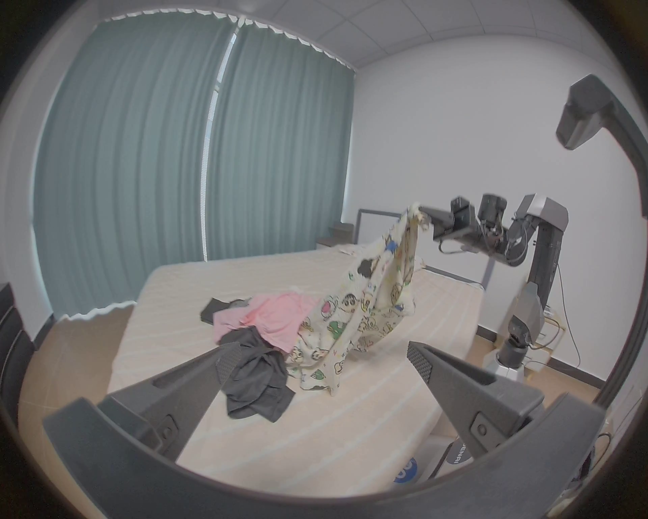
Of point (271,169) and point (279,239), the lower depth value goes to point (271,169).
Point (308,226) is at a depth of 6.5 feet.
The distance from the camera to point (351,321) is 1.1 feet.
